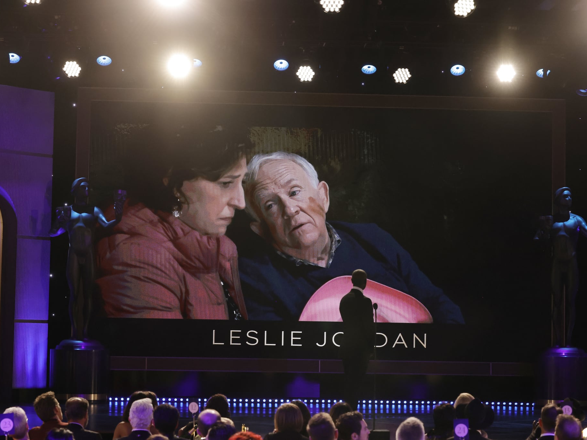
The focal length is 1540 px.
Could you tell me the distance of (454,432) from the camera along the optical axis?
7326mm

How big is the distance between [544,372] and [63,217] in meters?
5.43

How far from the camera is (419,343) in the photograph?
17543 millimetres

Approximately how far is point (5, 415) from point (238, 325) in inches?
399

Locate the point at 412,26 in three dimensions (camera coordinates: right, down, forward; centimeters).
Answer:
(120, -195, 1550)

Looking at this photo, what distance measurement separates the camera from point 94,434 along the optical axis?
7.84m

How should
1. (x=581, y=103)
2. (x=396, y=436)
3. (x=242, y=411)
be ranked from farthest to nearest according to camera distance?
(x=581, y=103) → (x=242, y=411) → (x=396, y=436)

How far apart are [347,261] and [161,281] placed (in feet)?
7.01

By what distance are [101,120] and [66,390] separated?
343 centimetres

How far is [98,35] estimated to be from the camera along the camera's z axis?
601 inches

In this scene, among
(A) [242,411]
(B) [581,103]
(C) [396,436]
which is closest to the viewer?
(C) [396,436]

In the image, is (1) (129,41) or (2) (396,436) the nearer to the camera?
(2) (396,436)

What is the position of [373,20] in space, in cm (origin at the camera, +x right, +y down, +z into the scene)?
(76, -191, 1476)

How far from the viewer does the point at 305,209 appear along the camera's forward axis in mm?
17767

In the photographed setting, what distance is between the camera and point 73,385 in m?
15.9

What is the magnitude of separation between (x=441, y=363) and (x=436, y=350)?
0.17m

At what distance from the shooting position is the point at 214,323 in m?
17.4

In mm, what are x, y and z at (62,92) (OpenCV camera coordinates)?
(-2677, -1485, 17808)

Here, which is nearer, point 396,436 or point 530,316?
point 396,436

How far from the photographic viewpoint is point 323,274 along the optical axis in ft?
57.7

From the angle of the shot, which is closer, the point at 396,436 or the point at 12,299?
the point at 396,436

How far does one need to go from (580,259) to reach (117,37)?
19.9 ft

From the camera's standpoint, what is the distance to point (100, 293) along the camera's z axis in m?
17.4
